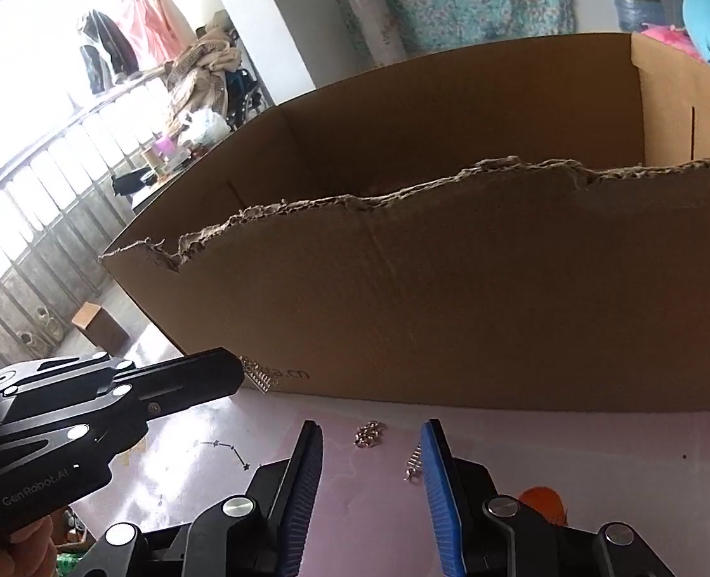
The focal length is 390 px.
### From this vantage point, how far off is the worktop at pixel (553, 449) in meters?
0.138 m

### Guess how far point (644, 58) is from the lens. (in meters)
0.154 m

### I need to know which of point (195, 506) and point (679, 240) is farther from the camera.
Point (195, 506)

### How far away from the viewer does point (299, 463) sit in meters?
0.091 m

